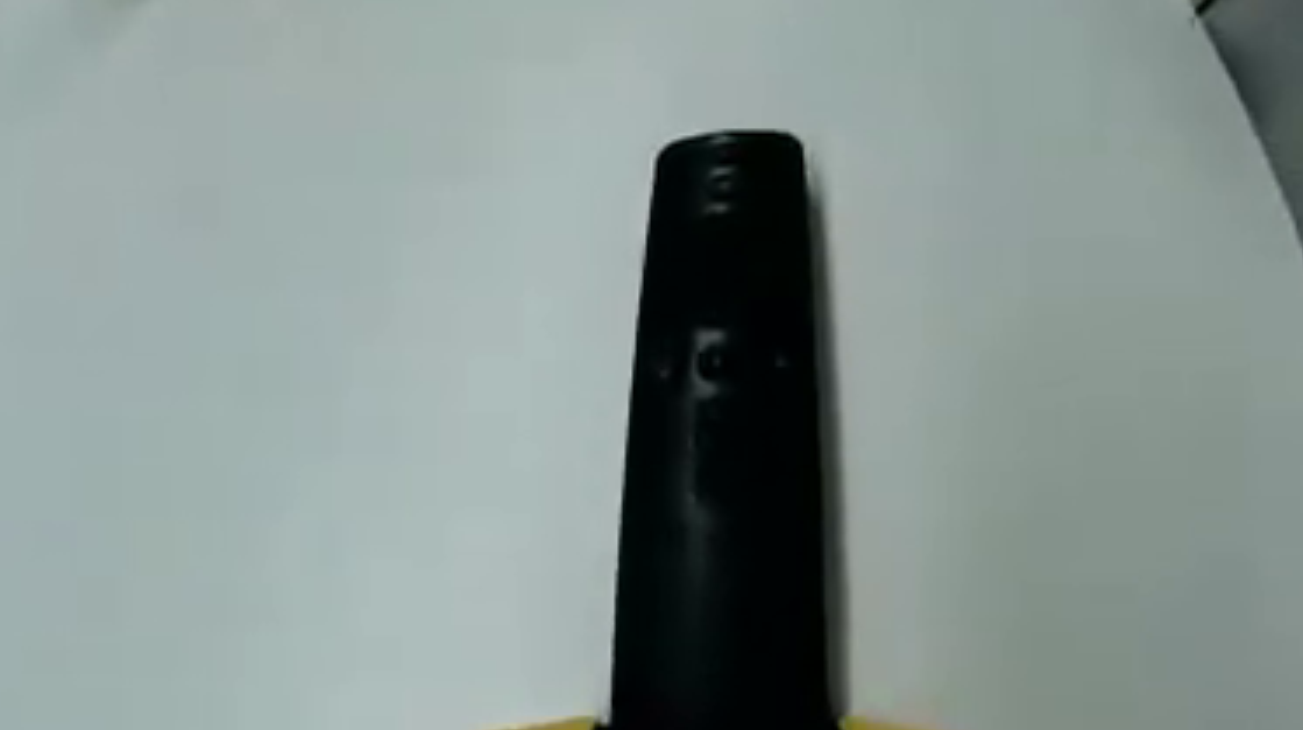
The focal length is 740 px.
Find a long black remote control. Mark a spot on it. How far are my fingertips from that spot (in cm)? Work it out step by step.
Where the fingertips would meet: pixel (713, 639), depth ≈ 12.4 cm
Long black remote control: pixel (717, 724), depth ≈ 10.5 cm
Ahead = object depth − fingertip depth = 10.5 − 12.4 = -1.9 cm
Right of the fingertips ≈ 0.1 cm
Down from the fingertips ≈ 0.7 cm
Distance = √(ahead² + right² + down²) = √((-1.9)² + 0.1² + 0.7²) = 2.0 cm
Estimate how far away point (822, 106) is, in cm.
20.6
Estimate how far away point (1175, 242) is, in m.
0.179
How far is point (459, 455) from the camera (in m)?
0.157
